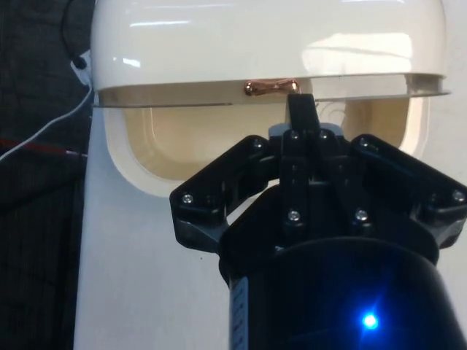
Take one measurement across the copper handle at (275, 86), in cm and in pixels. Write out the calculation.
Physical span: about 4.3 cm
Edges: (243, 88), (298, 85)
Span in pixels = sqrt((298 - 243)^2 + (88 - 85)^2) = 55 px
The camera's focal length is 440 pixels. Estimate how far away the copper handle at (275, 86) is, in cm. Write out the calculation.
Depth = focal length * physical span / span in pixels = 440 * 4.3 / 55 = 34.4 cm
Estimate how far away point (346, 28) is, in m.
0.346
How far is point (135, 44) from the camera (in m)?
0.354
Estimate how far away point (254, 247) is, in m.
0.135
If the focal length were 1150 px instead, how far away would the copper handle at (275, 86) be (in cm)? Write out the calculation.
Depth = focal length * physical span / span in pixels = 1150 * 4.3 / 55 = 89.9 cm
